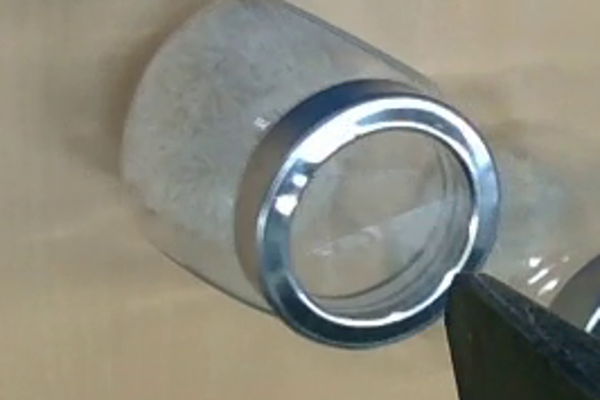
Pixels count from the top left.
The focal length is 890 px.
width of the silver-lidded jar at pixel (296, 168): 0.076 m
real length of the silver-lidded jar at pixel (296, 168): 0.107 m
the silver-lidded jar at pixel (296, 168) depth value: 0.211 m
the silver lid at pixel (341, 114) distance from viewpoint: 0.212 m
